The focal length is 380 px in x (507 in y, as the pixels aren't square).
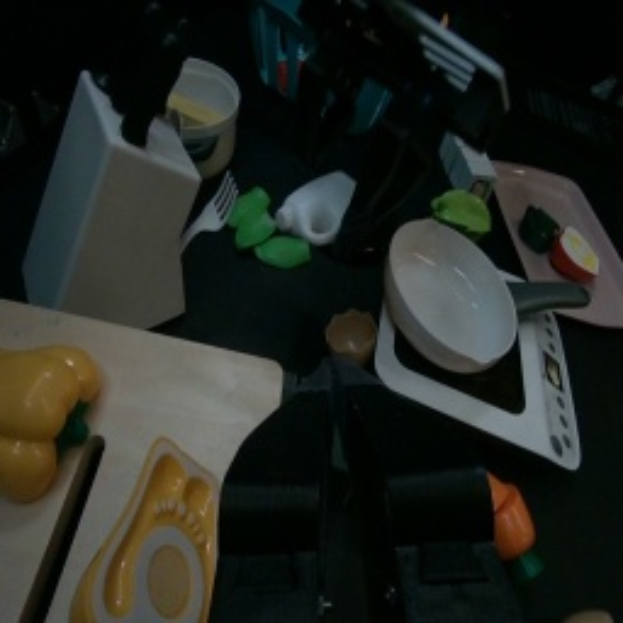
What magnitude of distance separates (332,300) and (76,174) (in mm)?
223

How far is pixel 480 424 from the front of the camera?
292 mm

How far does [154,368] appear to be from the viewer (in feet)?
0.612

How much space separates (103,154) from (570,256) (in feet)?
1.496

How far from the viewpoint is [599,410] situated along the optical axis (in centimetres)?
36.4

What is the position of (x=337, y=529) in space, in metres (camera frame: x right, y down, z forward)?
(0.017, 0.115, 0.270)

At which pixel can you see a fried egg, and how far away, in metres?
(582, 249), 0.429 metres

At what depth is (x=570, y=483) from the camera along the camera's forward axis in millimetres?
319

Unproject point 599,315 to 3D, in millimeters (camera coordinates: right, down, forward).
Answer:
(320, 1, 421)

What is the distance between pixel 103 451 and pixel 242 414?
0.062 metres

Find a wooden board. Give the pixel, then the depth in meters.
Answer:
[137,466], 0.166 meters

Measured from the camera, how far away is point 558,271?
43.7 centimetres

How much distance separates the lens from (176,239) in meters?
0.292

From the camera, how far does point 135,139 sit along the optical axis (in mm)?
239

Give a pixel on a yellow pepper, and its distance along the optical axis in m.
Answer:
[45,412], 0.152 m

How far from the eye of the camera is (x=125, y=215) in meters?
0.257

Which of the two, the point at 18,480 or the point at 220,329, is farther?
the point at 220,329

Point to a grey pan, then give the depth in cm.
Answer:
[453, 290], 33.4 cm

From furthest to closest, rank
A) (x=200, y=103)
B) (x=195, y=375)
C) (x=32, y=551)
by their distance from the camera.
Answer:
(x=200, y=103) > (x=195, y=375) > (x=32, y=551)

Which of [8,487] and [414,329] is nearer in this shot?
[8,487]

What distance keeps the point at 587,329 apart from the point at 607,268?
3.74 inches
